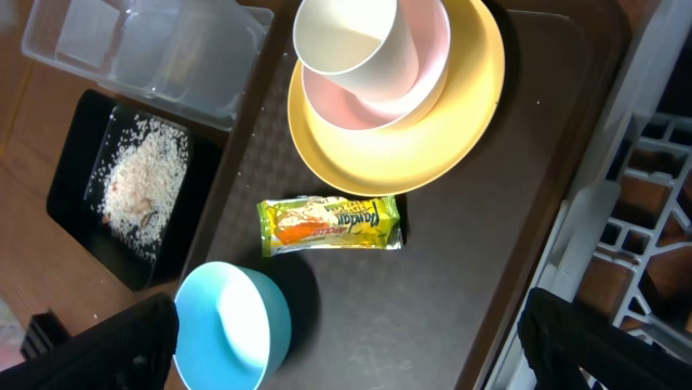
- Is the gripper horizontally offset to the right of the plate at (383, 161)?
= No
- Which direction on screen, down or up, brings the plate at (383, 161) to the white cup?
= up
